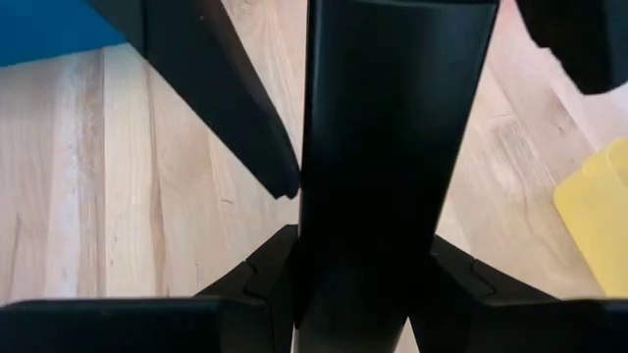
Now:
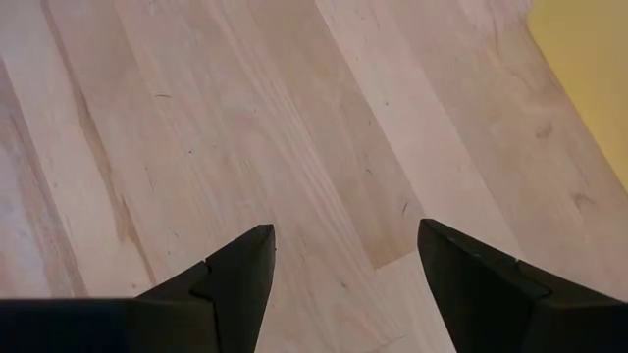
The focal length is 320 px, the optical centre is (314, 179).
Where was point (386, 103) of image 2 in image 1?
hidden
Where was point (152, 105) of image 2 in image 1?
[216, 208]
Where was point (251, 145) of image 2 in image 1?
hidden
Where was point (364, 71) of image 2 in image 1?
hidden
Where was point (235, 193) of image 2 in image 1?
hidden
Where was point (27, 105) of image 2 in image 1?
[111, 187]
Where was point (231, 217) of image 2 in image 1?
hidden
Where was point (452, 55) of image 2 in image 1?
[483, 214]
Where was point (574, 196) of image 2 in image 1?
out of view
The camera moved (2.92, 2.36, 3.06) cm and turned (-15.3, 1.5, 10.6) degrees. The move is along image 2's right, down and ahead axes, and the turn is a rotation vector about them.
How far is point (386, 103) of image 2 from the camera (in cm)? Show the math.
Same point in image 1: hidden, so can't triangulate
Depth by eye ≈ 22.7 cm
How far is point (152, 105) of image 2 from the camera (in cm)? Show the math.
Same point in image 1: (216, 208)
Lens distortion: small
Without the rotation = (216, 208) rotated by (15.3, -1.5, -10.6) degrees = (205, 141)
Disparity in x = 205 − 152 = 53 px
Pixels from centre = 205 − 314 = -109 px
Depth = (focal length × move right − pixels from centre × move ahead) ÷ disparity = (320 × 2.92 − (-109) × 3.06) ÷ 53 = (934.4 − (-333.54)) ÷ 53 = 1267.94 ÷ 53 = 23.9 cm
